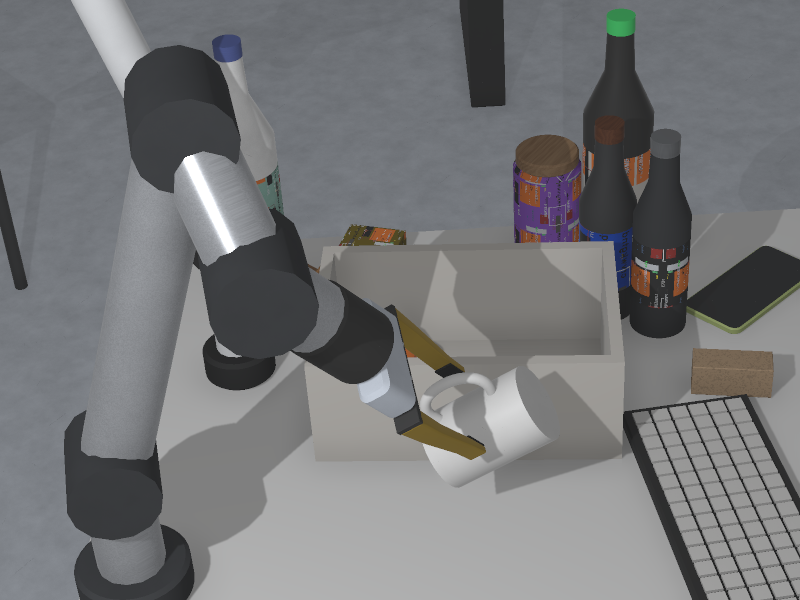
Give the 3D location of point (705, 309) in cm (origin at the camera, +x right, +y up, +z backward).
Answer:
(33.0, -1.0, -174.6)

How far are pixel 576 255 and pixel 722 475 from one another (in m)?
0.281

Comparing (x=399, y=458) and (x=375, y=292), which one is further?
(x=375, y=292)

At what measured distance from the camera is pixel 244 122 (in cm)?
171.2

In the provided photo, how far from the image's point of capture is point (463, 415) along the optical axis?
56.58 inches

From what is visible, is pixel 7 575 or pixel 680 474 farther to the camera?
pixel 7 575

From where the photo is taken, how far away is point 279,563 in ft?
4.880

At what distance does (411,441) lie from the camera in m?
1.575

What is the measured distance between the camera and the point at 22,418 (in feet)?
10.367

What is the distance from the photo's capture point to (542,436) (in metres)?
1.419

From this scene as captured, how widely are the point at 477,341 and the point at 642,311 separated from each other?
0.178m

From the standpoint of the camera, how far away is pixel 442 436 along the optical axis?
1.344 meters

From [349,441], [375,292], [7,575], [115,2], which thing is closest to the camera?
[115,2]

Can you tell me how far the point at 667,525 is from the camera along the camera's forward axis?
1.480 metres

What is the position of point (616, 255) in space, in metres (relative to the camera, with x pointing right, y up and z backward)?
(0.227, 0.047, -1.700)

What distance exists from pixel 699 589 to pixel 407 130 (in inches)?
104.38

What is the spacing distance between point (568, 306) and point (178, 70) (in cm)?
64.0
